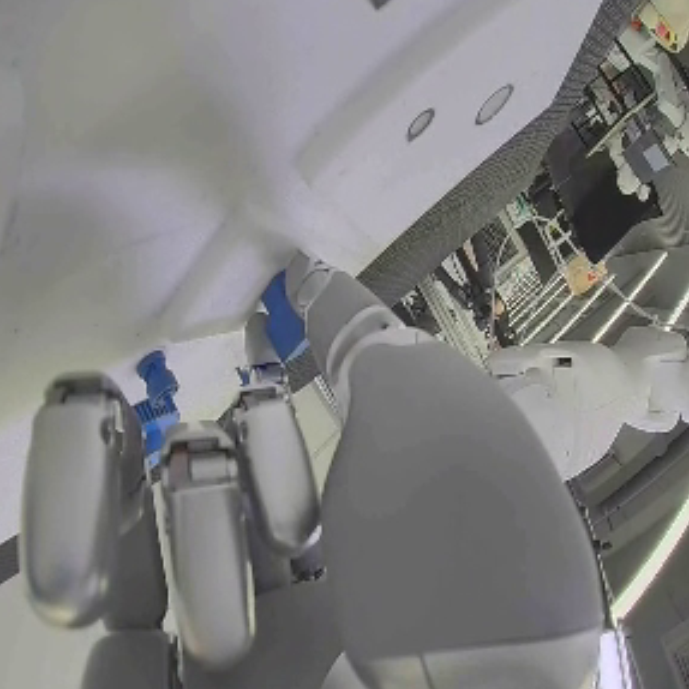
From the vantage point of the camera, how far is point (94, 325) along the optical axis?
0.08m

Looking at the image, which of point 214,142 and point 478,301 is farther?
point 478,301

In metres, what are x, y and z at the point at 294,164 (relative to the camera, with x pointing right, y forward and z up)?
(-0.015, 0.094, 0.044)

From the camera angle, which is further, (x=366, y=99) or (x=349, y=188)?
(x=349, y=188)

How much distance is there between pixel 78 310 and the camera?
71mm

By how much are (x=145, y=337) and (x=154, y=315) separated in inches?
0.41

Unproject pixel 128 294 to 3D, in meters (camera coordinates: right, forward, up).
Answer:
(-0.065, 0.085, 0.013)

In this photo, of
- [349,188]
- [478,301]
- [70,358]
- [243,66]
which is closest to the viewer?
[243,66]

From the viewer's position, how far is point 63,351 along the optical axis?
7.6 centimetres

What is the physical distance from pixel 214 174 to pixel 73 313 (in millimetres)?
49

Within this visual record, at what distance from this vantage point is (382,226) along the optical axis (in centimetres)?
18.8

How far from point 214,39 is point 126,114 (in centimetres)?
1.9

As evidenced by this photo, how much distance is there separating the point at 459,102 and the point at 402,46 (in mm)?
48

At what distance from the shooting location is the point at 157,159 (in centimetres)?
6.0

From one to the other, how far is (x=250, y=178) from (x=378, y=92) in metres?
0.04

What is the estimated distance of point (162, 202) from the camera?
0.230 feet

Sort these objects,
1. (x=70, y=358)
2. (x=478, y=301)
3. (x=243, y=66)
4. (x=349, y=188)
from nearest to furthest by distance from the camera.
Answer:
(x=243, y=66)
(x=70, y=358)
(x=349, y=188)
(x=478, y=301)

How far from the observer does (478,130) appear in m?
0.15

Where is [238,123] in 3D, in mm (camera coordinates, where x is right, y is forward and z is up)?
(-25, 68, 42)

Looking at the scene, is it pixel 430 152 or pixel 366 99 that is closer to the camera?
pixel 366 99

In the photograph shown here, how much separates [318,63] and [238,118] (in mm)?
22

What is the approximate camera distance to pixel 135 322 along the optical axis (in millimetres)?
97

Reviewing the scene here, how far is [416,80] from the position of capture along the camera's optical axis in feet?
0.29
